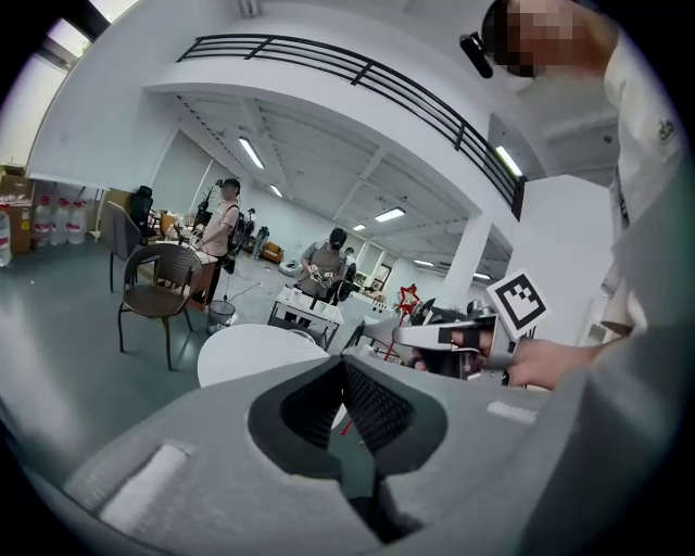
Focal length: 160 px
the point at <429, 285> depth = 4.75m
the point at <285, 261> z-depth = 5.08m
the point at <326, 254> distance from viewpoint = 1.93m
